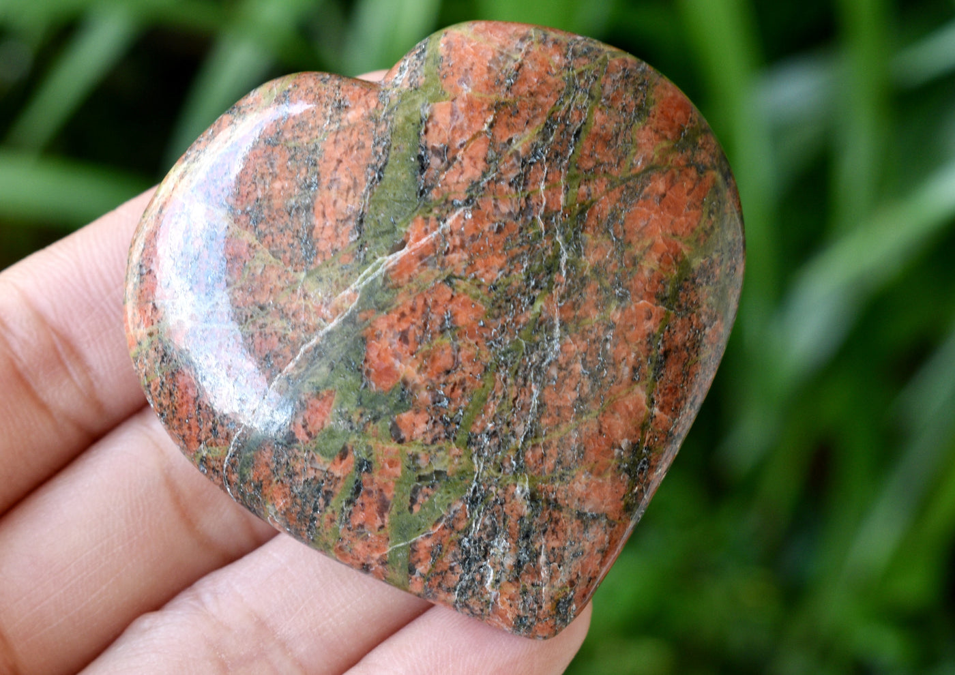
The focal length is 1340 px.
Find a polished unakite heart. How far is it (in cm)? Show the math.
Position in the image: (446, 309)
Opposite edges: (150, 400), (742, 228)
Apparent size = √((742 - 150)² + (400 - 228)²) = 616 px
True size ≈ 5.5 cm
Distance from the camera = focal length · true size / apparent size = 1340 · 5.5 / 616 = 12.0 cm
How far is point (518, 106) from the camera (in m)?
0.119
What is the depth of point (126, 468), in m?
0.138
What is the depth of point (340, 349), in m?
0.118
